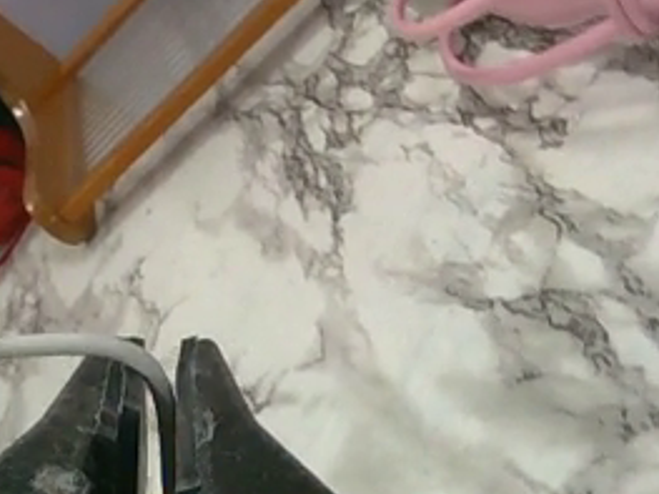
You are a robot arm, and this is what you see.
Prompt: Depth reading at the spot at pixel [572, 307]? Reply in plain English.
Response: From the lens, the spot at pixel [572, 307] is about 27.8 centimetres away.

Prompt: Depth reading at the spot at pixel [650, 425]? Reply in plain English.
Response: From the lens, the spot at pixel [650, 425] is about 24.3 centimetres away.

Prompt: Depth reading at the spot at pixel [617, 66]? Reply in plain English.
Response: From the lens, the spot at pixel [617, 66] is about 31.6 centimetres away.

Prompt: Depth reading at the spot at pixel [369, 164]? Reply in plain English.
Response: From the lens, the spot at pixel [369, 164] is about 37.9 centimetres away.

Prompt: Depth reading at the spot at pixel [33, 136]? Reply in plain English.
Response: From the lens, the spot at pixel [33, 136] is about 54.8 centimetres away.

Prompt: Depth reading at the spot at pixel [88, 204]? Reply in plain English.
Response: From the lens, the spot at pixel [88, 204] is about 49.5 centimetres away.

